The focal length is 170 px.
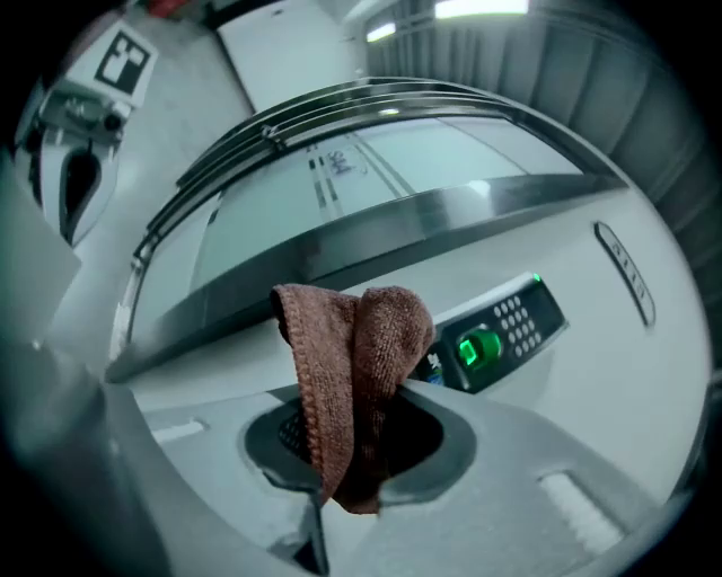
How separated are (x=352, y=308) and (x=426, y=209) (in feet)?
0.601

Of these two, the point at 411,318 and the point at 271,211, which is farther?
the point at 271,211

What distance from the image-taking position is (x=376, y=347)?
0.075 metres

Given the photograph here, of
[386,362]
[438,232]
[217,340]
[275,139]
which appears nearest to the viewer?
[386,362]

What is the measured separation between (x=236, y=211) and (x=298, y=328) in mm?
649

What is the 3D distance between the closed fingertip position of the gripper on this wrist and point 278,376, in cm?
13.0

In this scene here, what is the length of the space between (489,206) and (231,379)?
42.9cm

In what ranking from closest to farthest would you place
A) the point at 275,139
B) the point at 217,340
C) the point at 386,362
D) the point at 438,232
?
the point at 386,362
the point at 438,232
the point at 217,340
the point at 275,139

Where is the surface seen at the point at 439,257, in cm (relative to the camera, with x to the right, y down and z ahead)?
(10.2, -3.8, 21.2)

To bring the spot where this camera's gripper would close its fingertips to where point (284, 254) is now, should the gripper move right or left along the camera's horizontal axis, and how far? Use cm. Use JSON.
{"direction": "left", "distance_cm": 9.5}

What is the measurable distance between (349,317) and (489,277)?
19.5 cm

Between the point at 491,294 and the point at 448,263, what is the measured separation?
72 millimetres

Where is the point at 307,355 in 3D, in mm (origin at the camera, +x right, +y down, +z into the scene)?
(-21, 27, 63)

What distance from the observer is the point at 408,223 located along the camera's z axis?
0.650ft

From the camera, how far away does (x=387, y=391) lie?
2.82 inches

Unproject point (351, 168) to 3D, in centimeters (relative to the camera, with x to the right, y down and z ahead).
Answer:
(-3.1, -35.5, 45.1)

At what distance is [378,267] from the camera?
7.81 inches

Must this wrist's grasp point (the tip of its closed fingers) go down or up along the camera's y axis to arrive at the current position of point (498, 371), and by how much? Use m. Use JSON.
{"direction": "down", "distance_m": 0.020}

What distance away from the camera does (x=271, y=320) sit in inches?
8.33

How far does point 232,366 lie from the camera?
191mm

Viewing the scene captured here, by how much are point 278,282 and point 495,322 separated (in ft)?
0.772

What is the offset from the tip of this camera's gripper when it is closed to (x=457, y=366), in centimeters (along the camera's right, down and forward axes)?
(8.5, 1.3, 1.5)

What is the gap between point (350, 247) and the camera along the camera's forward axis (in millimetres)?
197

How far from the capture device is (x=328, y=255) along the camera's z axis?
0.646ft

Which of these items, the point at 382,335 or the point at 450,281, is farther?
the point at 450,281

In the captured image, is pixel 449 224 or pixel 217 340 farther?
pixel 217 340

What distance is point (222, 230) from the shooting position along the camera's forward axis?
452mm
